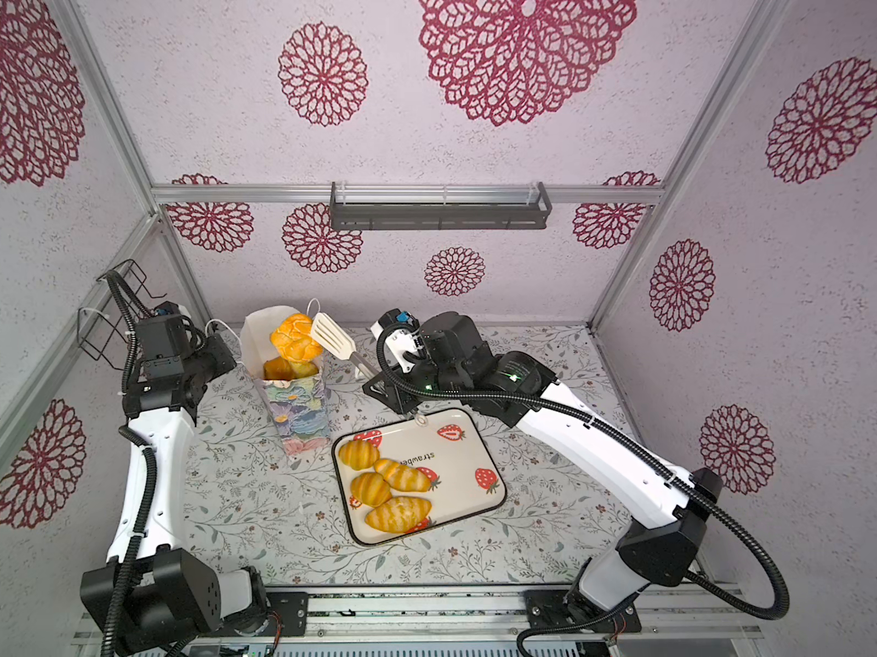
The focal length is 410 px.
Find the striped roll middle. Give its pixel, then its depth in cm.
(409, 478), 89.7 cm
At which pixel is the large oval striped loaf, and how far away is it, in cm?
(398, 514), 83.2 cm
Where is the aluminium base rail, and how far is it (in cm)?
(485, 622), 75.7 cm
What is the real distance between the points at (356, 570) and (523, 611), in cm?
32.5
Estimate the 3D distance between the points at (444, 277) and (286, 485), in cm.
69.8
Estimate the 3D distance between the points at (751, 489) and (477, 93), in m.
0.923
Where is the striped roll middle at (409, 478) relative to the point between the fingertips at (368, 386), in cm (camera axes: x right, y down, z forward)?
8.2, 21.5, 21.5
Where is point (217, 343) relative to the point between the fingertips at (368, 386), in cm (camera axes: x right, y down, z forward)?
-25.2, -7.2, 0.2
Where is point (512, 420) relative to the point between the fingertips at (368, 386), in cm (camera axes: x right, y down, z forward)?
18.3, 3.1, -18.9
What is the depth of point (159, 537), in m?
0.409
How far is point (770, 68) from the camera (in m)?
0.724
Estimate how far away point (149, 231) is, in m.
0.917
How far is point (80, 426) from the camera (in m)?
0.759
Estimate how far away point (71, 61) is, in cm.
72.8
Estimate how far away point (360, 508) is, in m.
0.886
